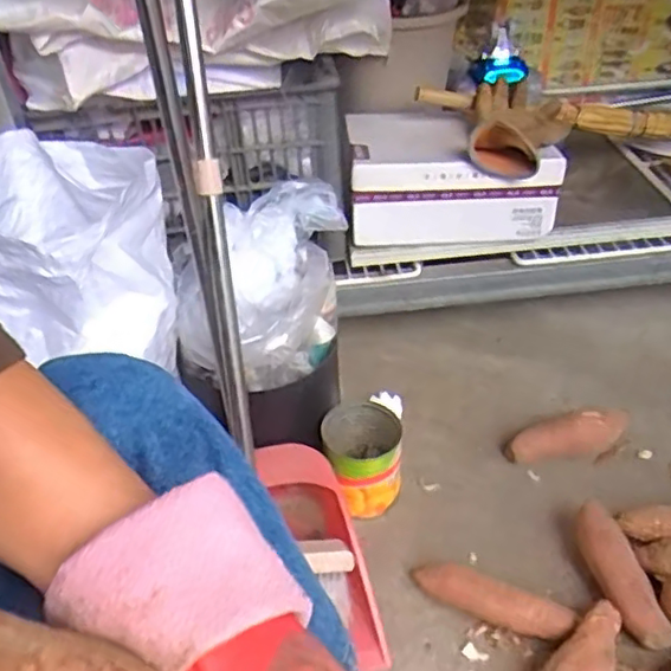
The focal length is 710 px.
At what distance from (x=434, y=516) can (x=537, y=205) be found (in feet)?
1.531

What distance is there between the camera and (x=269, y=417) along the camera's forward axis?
880 mm

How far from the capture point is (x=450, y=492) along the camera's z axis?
96.4 centimetres

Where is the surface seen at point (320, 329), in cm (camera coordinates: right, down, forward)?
(-1.9, -0.7, 89.5)

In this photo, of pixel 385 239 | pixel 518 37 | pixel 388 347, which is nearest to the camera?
pixel 385 239

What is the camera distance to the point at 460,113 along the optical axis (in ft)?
3.633

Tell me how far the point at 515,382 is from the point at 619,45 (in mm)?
744

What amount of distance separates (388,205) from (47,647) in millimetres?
841

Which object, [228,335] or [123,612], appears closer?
[123,612]

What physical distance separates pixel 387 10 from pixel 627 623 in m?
0.837

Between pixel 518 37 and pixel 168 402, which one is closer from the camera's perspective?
pixel 168 402

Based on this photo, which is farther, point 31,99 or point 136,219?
point 31,99

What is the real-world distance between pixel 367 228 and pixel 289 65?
257 mm

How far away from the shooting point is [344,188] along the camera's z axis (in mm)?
1017

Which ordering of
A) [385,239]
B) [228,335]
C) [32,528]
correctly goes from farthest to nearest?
[385,239]
[228,335]
[32,528]

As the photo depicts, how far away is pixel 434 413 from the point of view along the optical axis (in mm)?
1072

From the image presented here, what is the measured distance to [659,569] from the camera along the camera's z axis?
810 millimetres

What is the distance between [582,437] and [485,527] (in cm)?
18.2

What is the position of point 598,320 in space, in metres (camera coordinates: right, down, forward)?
(0.447, -0.026, 1.209)

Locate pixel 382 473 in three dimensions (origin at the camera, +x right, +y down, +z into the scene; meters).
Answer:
(0.058, 0.170, 0.877)

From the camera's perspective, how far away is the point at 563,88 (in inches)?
56.40

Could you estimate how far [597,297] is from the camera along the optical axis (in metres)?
1.256

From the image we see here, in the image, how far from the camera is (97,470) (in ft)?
1.093
